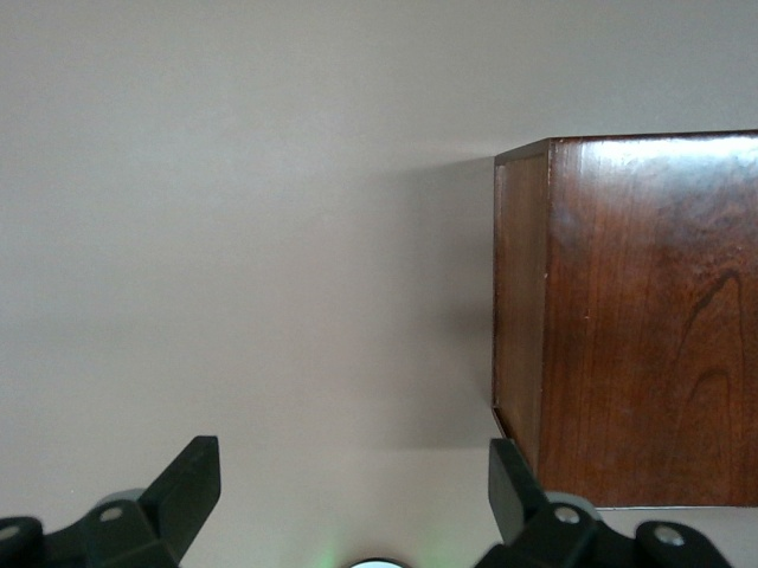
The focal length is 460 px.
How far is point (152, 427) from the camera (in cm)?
67.3
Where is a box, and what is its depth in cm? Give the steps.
Pixel: (640, 320)
Edges: (624, 136), (624, 505)
Span in the image = 505 − 136 = 369 px
Actual span ≈ 33.7 cm
Distance = focal length × actual span ÷ span in the image = 460 × 33.7 ÷ 369 = 42.0 cm
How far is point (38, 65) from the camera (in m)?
0.573
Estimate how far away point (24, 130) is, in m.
0.590
